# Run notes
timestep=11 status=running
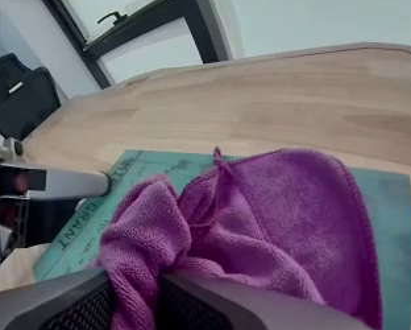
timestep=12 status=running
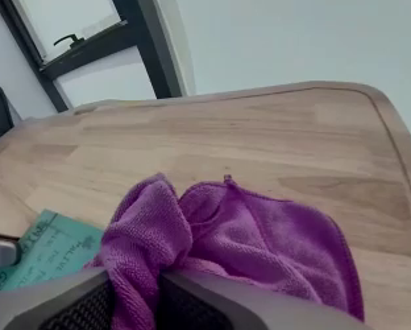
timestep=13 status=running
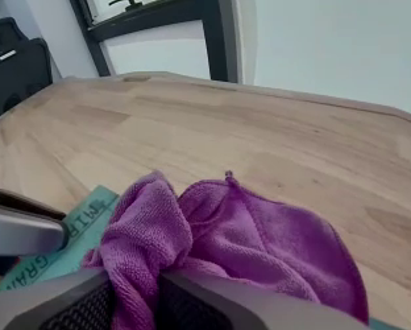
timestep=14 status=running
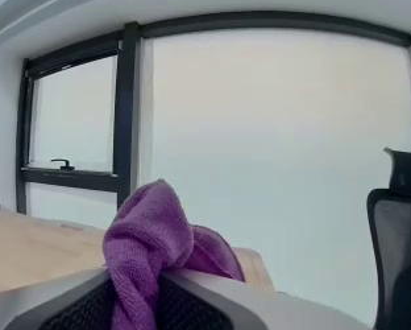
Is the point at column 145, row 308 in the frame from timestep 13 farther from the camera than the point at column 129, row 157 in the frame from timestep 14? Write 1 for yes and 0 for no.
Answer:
0
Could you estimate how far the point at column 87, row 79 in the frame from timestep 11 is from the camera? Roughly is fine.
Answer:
about 112 centimeters
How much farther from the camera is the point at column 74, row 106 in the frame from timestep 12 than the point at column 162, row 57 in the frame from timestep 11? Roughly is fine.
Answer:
19 centimeters
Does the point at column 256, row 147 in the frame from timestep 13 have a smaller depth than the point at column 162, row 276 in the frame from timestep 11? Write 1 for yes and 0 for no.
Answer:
0
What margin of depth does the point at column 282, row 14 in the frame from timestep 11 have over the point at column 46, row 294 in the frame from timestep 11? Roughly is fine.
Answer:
about 54 centimeters
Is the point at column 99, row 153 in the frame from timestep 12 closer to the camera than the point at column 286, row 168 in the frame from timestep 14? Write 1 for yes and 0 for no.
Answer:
1
